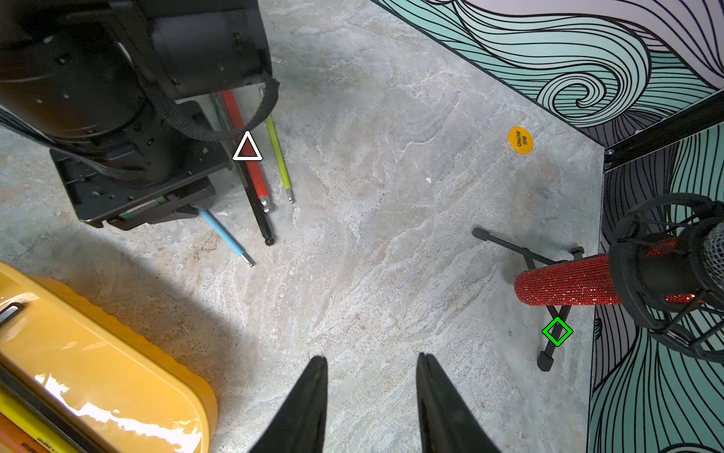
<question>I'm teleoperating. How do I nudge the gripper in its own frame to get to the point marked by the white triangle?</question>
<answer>left by 14.9 centimetres, up by 3.0 centimetres and forward by 25.7 centimetres</answer>
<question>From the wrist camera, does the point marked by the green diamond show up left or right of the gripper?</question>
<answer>right</answer>
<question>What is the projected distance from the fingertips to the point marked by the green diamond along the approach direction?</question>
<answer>19.0 centimetres</answer>
